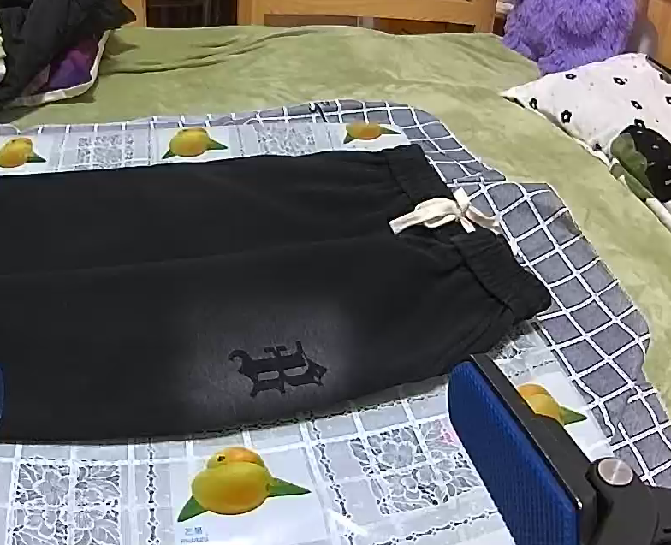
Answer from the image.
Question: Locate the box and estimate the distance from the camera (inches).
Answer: Not in the image

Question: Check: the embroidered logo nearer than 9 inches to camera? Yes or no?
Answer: No

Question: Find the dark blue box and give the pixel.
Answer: No dark blue box in this image

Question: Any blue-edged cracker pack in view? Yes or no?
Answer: No

